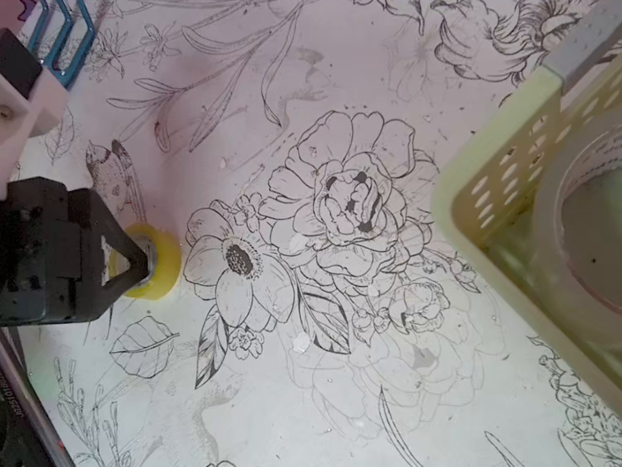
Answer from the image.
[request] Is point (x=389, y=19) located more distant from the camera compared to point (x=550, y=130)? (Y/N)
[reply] Y.
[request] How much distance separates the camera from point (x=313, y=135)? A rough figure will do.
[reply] About 297 mm.
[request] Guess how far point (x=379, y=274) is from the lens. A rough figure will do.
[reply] About 263 mm.
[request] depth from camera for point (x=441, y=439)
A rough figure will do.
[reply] About 232 mm.
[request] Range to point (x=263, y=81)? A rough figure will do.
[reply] About 320 mm.
